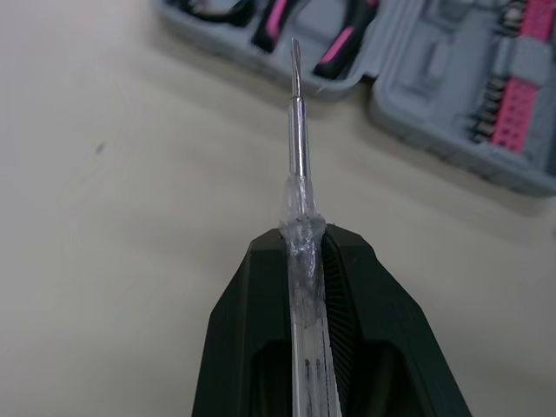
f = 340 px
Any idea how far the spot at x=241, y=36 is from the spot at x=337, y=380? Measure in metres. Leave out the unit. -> 0.170
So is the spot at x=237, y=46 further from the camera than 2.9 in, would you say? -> Yes.
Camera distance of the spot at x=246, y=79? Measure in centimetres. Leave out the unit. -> 19.5
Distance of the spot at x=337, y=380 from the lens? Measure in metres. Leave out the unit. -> 0.076
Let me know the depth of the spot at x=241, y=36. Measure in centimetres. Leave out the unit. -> 18.0
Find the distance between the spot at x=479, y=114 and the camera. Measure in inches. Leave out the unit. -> 7.4
